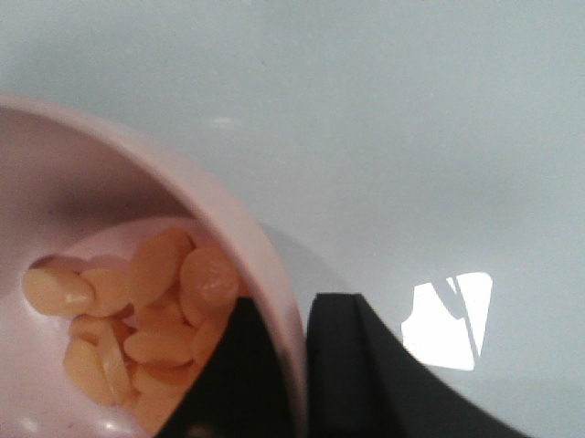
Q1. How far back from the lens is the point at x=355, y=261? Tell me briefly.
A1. Roughly 167mm.

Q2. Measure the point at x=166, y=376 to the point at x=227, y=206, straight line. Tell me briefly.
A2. Around 61mm, point to point.

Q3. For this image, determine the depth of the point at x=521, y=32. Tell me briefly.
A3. Roughly 148mm from the viewpoint.

